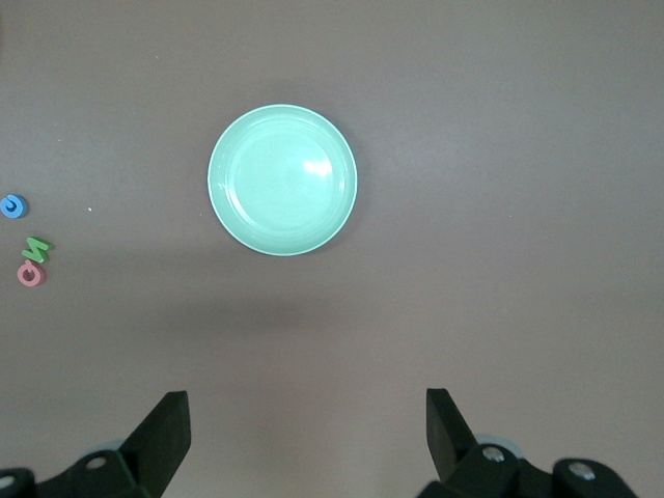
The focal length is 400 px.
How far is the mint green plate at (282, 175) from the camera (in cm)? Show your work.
True size ≈ 19.8 cm
Edges: (282, 105), (282, 255)
Size in pixels = 255 - 105 = 150 px
Depth = focal length * true size / size in pixels = 400 * 19.8 / 150 = 52.8 cm
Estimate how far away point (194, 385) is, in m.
0.596
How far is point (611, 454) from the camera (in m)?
0.597
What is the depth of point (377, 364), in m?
0.586
